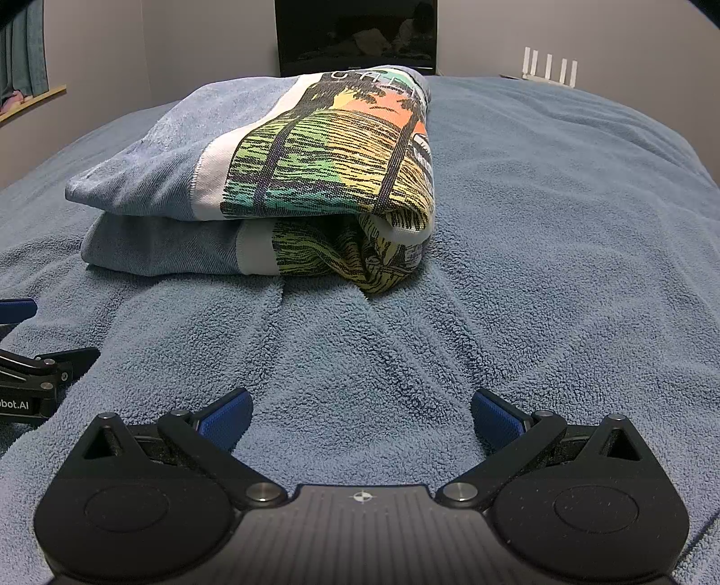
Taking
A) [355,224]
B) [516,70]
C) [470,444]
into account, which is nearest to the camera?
[470,444]

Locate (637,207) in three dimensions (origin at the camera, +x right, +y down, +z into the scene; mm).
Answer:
(229, -88, 198)

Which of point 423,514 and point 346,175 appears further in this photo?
point 346,175

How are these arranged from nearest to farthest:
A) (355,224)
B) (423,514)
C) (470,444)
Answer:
(423,514) → (470,444) → (355,224)

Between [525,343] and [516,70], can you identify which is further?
[516,70]

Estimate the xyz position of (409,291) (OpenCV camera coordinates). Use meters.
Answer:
(0.023, -0.011, 0.166)

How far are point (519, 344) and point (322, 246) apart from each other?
4.16 inches

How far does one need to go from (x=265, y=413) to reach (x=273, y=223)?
0.092 m

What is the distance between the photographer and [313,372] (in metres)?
0.141

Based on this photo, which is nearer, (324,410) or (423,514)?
(423,514)

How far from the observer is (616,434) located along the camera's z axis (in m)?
0.069

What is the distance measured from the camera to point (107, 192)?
15.5cm

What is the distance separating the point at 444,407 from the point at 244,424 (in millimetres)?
81

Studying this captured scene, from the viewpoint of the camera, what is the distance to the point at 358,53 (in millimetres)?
1125

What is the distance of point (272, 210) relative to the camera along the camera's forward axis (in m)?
0.146

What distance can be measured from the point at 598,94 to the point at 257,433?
1.935 meters

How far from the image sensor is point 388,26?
1.021 m

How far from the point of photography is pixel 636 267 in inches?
6.08

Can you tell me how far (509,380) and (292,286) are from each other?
117 millimetres

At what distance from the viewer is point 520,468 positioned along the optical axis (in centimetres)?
6.2

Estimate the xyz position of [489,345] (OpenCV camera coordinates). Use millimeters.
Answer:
(58, 15, 145)

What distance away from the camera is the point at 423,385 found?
135mm

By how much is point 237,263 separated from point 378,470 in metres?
0.124
